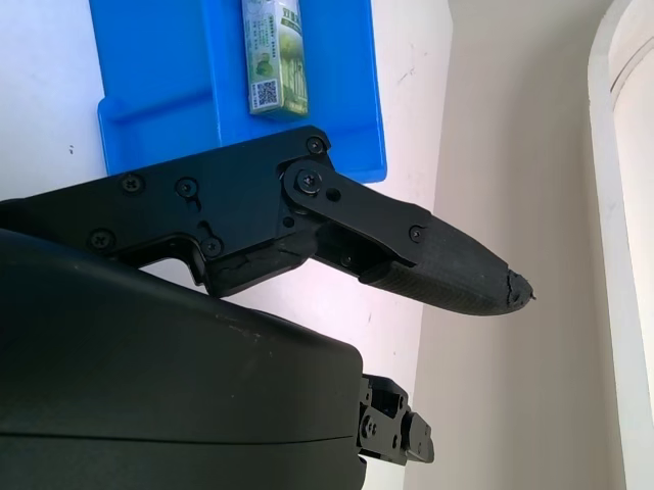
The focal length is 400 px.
Question: What distance separates the surface at (264, 149) from the camera? Answer in a sentence.
Answer: I'd estimate 7.8 cm.

Question: Give the depth of the surface at (349, 206) relative to the camera. Tell me briefly.
Answer: Approximately 8.0 cm.

Question: distance camera the surface at (195, 196)
Answer in a sentence.
Answer: The depth is 7.0 cm.

Question: If I drew a straight line from the surface at (184, 188) to the surface at (195, 196), how long would it be? Tell me briefly.
Answer: Estimated: 0.2 cm.

Question: Work out how far the surface at (459, 270) is from the camera's viewpoint. Tell me briefly.
Answer: Around 8.9 cm.

Question: How far back from the lens is the surface at (286, 192)? Answer in a sentence.
Answer: The surface at (286, 192) sits about 7.5 cm away.

Question: In this picture, how far from the camera is the surface at (431, 264)? Answer in a sentence.
Answer: It's 8.5 cm away.

